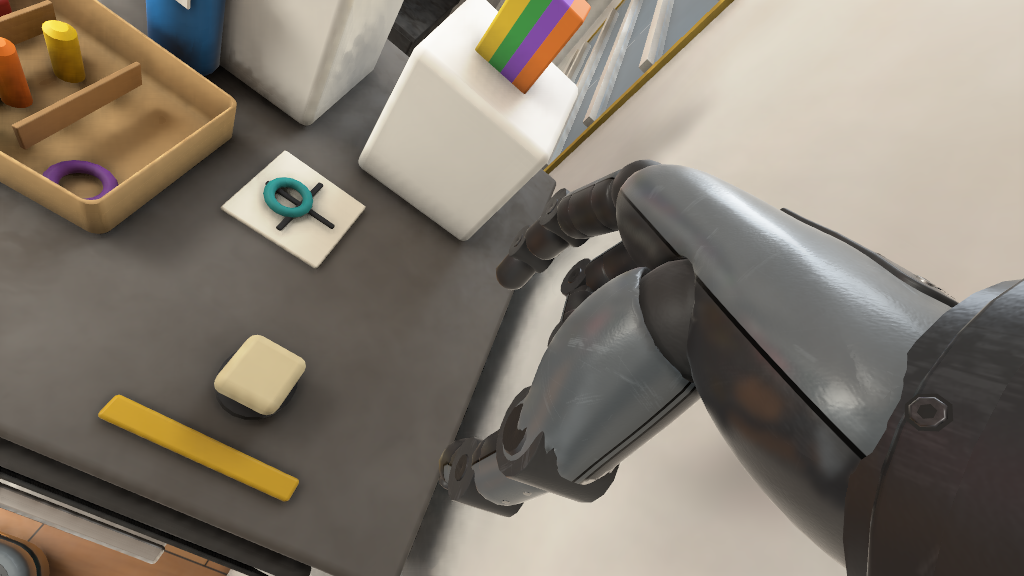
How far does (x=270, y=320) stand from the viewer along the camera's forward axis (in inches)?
15.89

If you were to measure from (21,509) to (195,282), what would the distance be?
11.52 inches

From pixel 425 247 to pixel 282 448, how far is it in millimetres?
259

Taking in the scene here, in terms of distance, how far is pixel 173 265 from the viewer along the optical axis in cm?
37.8

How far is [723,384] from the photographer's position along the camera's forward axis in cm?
6.7

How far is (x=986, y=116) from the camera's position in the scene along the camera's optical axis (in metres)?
0.229

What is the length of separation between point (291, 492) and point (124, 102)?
37.9cm

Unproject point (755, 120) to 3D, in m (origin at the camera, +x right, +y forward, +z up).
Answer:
(0.225, 0.410, 0.155)

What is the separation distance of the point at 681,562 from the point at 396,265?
38.7 cm

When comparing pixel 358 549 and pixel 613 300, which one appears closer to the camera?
pixel 613 300

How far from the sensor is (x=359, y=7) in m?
0.405

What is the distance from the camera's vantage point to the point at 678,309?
8.1cm

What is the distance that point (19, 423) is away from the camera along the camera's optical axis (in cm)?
29.2

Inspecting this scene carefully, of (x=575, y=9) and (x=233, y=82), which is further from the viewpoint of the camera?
(x=233, y=82)

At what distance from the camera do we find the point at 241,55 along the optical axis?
45.1 cm

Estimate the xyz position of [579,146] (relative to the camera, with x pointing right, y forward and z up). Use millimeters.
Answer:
(136, 899, 286)

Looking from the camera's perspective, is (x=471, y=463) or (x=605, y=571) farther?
(x=605, y=571)

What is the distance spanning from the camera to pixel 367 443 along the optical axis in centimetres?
40.9

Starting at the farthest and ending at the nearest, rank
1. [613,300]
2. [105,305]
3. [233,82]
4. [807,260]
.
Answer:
[233,82]
[105,305]
[613,300]
[807,260]

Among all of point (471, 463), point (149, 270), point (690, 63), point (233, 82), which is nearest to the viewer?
point (471, 463)

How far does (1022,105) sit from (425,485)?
47.9 centimetres

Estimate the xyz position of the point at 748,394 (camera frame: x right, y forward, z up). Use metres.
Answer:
(0.033, 0.063, -0.015)

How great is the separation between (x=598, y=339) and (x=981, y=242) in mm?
222
